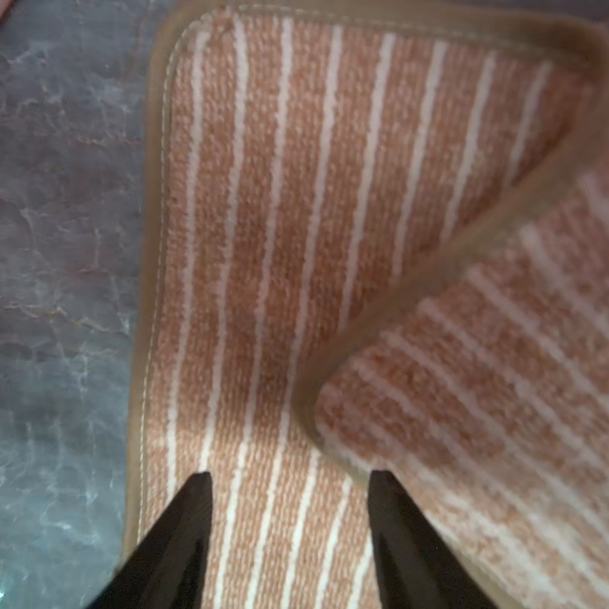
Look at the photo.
Looking through the camera, the brown striped cloth at (347,138) is about four inches away.
Aiming the tool tip at the brown striped cloth at (347,138) without moving forward requires one inch to the right and three inches up.
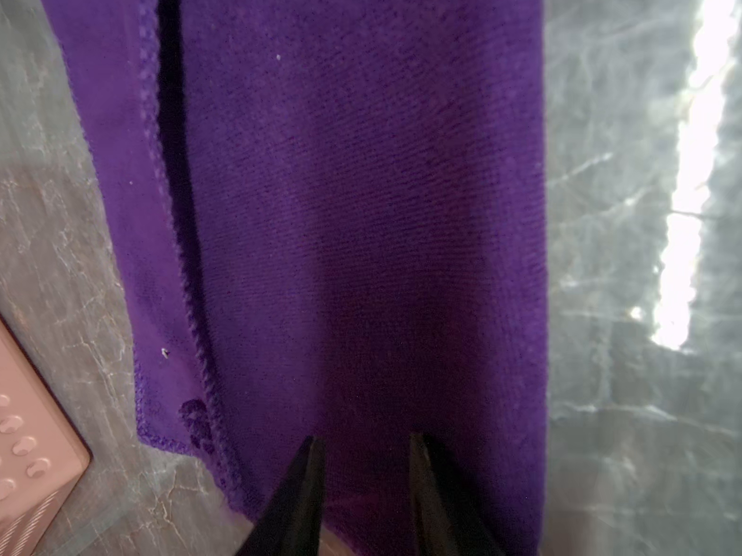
Looking through the camera, the purple dishcloth at (315,135) is about three inches away.
Aiming the tool tip at the purple dishcloth at (315,135) without moving forward requires one inch to the left and three inches up.
